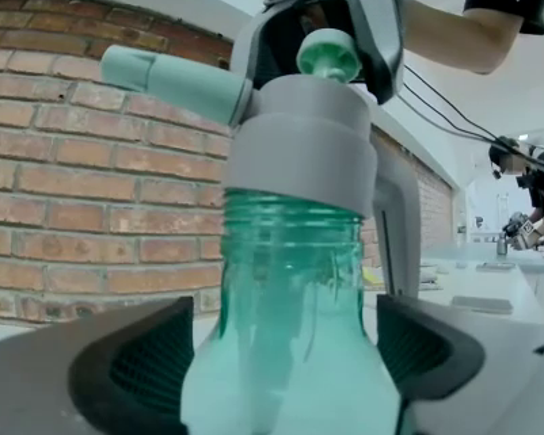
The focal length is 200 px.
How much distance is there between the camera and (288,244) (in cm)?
6.3

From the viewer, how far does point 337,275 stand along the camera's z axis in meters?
0.065

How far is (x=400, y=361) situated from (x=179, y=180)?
445 mm

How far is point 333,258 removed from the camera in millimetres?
64

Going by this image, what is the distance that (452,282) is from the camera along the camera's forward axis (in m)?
0.542

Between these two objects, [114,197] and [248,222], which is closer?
[248,222]

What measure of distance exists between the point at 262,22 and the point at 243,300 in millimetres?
173

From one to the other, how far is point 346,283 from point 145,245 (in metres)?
0.411

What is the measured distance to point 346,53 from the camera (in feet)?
0.244

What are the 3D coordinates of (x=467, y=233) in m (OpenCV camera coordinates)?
(1.855, 0.197, 1.481)

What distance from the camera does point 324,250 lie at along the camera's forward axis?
6.3 centimetres

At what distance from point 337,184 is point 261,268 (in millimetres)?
36

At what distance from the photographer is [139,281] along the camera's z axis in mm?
362

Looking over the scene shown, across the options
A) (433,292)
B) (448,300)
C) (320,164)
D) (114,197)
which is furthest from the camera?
(433,292)

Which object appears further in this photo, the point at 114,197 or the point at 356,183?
the point at 114,197

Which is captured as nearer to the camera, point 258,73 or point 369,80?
point 369,80

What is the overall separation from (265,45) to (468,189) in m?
3.567

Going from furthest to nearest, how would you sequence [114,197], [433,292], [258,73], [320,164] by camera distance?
[433,292] > [114,197] > [258,73] > [320,164]

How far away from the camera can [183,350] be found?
0.074 meters

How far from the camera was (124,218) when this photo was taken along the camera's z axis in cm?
35.0

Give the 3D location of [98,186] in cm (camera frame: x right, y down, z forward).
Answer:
(-32.5, -5.2, 32.2)

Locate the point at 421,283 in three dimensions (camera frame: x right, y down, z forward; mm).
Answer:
(472, 224, 552)
